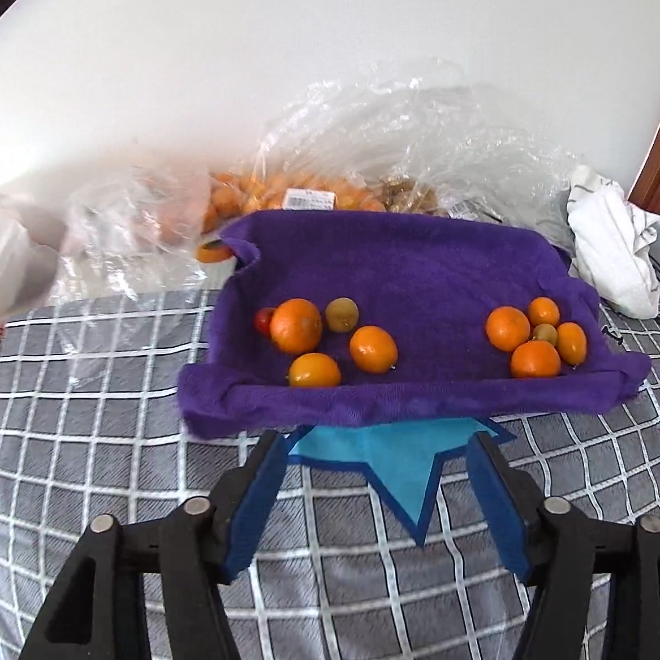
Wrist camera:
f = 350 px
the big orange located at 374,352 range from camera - 0.243 m
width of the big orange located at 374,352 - 0.034 m
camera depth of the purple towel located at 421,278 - 0.333 m
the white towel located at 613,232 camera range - 0.342 m
